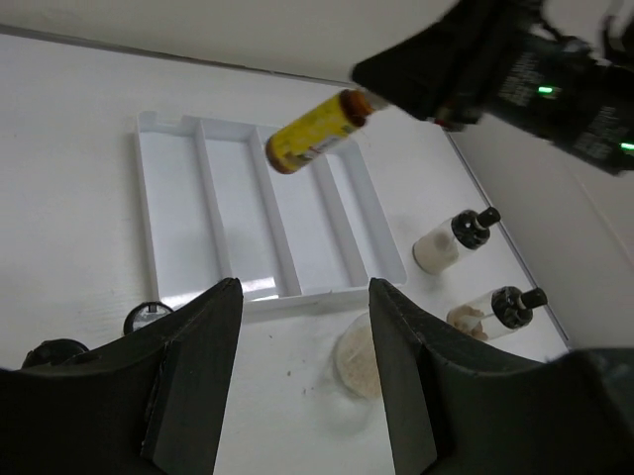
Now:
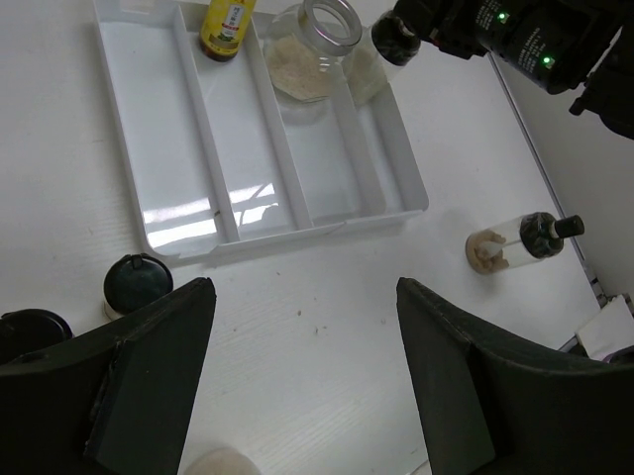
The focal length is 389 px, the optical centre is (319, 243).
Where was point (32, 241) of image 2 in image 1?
[63, 298]
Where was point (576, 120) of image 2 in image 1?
[541, 211]
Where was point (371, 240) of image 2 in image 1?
[357, 311]
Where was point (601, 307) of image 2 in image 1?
hidden
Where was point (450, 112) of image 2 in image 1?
[427, 204]
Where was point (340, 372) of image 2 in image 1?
[326, 433]
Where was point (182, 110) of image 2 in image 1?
[197, 197]
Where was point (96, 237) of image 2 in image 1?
[116, 297]
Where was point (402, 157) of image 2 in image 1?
[383, 239]
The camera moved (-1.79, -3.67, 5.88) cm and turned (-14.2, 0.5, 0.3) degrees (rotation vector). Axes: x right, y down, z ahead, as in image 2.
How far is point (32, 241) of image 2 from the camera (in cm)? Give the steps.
Same point in image 1: (63, 298)
Lens distortion: small
With the camera's turn undone = (63, 298) rotated by (14.2, -0.5, -0.3) degrees = (59, 202)
Shift in y = 202 - 241 = -39 px
Pixels from centre = 202 - 243 = -41 px
Depth = (focal length * move down - pixels from centre * move ahead) / shift = (389 * (-3.67) - (-41) * 5.88) / (-39) = (-1427.63 - (-241.08)) / (-39) = -1186.55 / (-39) = 30.4 cm
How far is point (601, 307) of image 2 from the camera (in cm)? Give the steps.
Same point in image 1: hidden, so can't triangulate
Estimated depth ~ 69.3 cm
